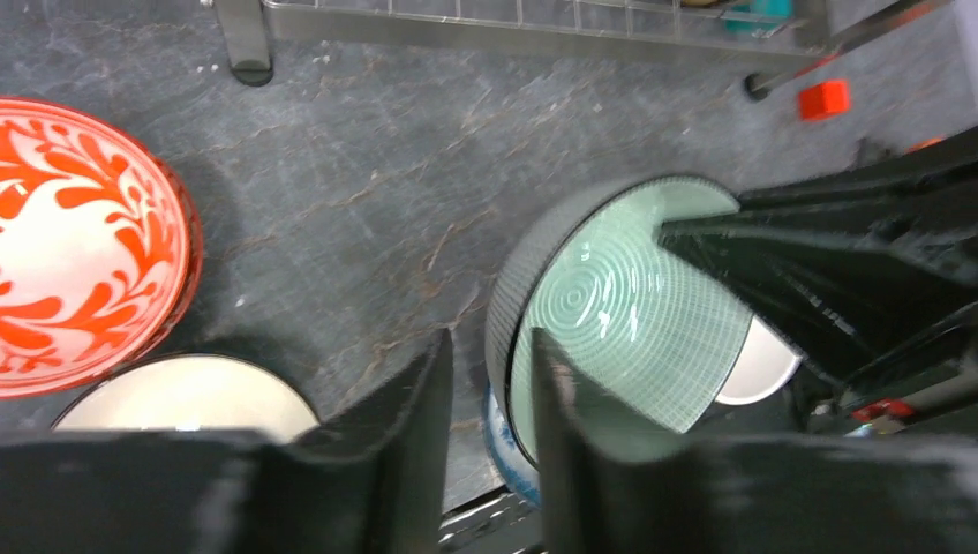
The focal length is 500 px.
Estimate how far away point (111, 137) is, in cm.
20.5
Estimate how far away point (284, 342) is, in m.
0.282
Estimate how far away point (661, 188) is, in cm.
15.5
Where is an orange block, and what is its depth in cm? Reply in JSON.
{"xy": [824, 98], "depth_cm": 41.0}
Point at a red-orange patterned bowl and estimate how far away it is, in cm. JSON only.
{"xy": [99, 222], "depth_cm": 23.4}
